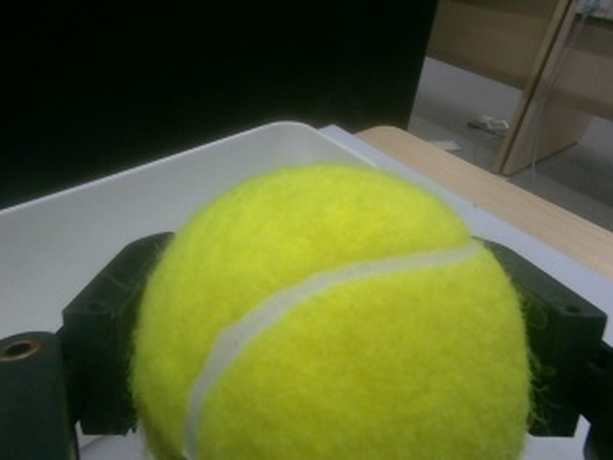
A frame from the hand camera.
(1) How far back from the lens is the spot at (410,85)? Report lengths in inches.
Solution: The depth is 54.1 inches.
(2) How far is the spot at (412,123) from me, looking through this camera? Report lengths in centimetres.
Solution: About 208.9 centimetres from the camera.
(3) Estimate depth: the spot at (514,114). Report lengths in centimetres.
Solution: Roughly 161.0 centimetres from the viewpoint.
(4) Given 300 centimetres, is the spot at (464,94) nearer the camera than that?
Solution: yes
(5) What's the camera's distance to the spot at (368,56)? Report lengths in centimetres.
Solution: 136.4 centimetres or so.
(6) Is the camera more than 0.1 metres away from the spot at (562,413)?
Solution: no
